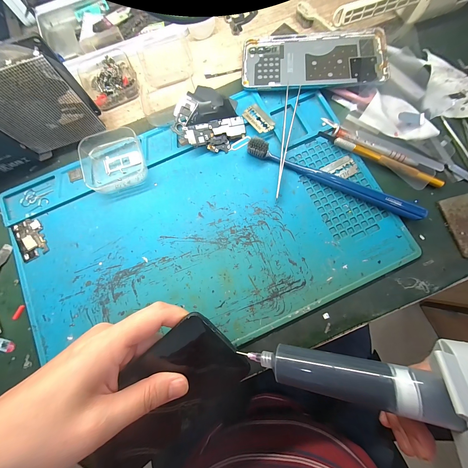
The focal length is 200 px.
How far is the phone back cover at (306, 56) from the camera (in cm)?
23.6
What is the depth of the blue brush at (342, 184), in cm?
21.2
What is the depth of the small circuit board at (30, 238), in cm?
21.7
